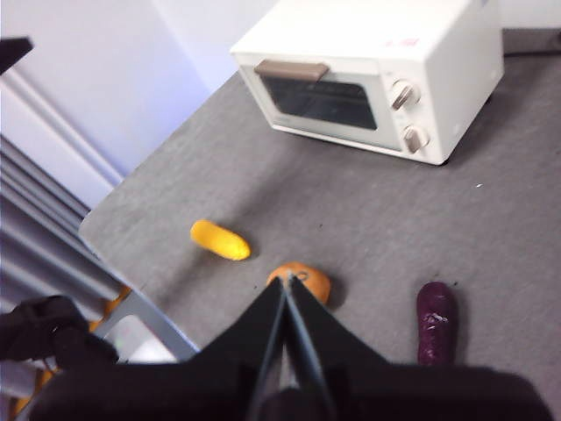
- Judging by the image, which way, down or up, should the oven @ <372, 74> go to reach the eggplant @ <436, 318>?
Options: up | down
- down
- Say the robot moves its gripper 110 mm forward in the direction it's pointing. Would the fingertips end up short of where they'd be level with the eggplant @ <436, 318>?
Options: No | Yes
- Yes
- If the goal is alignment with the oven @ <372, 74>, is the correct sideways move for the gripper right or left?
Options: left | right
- right
